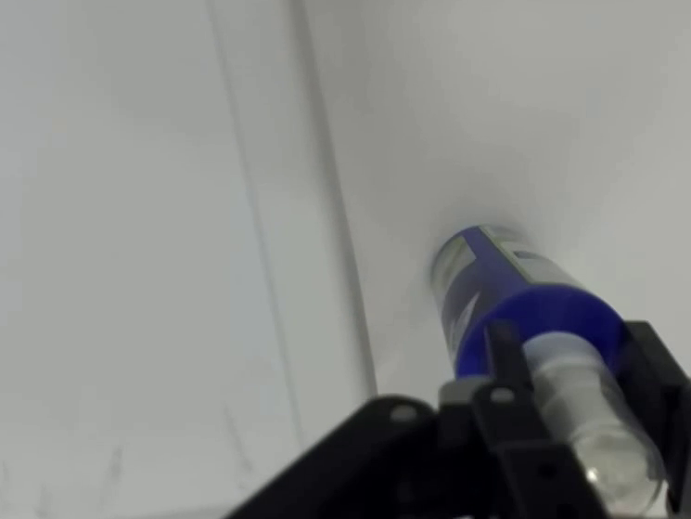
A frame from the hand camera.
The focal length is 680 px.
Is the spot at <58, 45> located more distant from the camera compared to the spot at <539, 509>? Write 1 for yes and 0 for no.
1
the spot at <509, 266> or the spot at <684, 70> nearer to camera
spot at <509, 266>
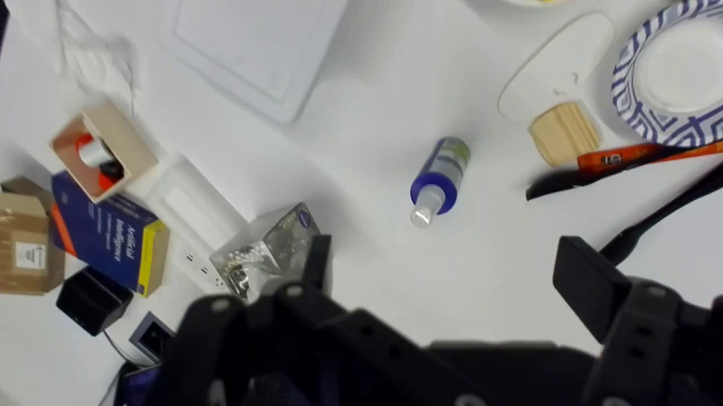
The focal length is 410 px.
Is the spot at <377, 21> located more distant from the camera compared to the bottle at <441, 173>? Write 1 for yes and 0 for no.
1
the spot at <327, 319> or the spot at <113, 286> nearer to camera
spot at <327, 319>
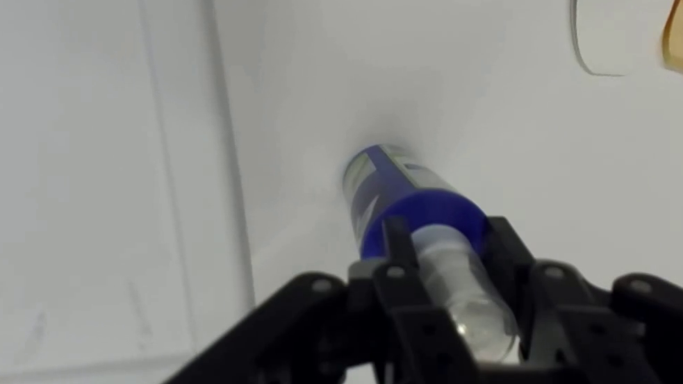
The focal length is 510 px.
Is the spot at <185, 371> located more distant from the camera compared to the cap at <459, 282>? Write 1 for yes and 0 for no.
0
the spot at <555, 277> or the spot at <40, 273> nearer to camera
spot at <555, 277>
